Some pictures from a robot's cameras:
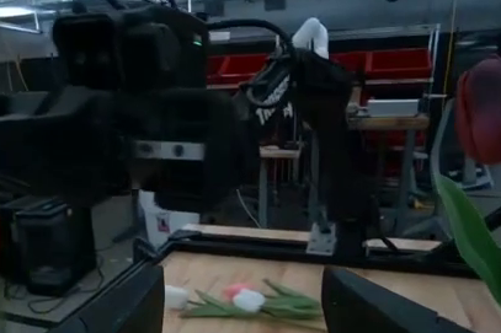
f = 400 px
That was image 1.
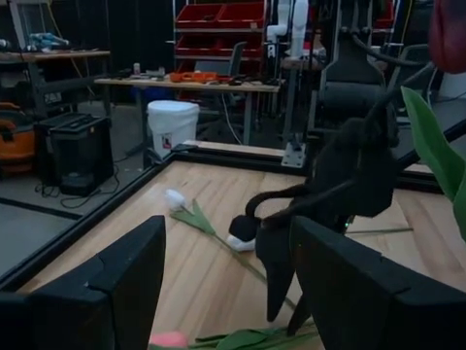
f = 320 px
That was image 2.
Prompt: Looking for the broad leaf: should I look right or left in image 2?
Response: right

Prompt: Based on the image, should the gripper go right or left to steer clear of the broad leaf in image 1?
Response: left

